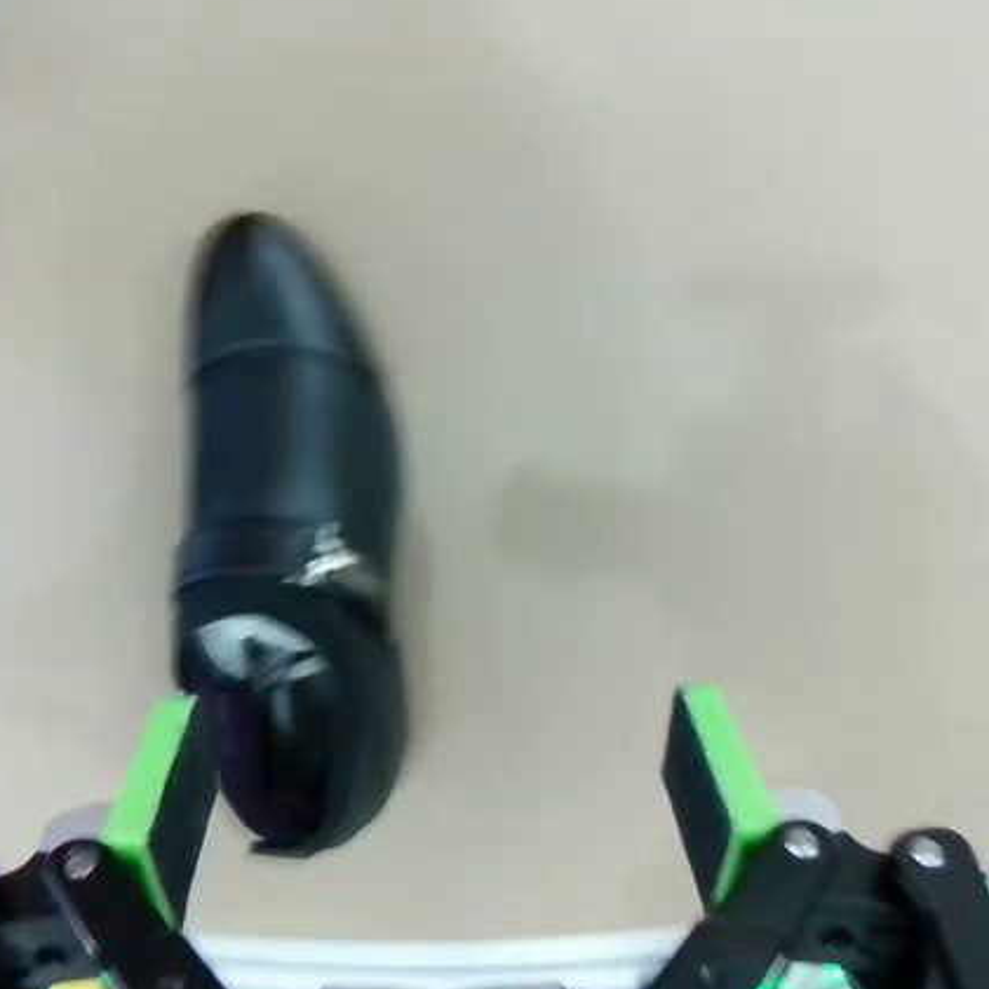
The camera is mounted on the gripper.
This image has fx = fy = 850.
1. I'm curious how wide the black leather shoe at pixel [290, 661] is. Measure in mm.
85 mm
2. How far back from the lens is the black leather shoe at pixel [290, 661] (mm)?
314 mm
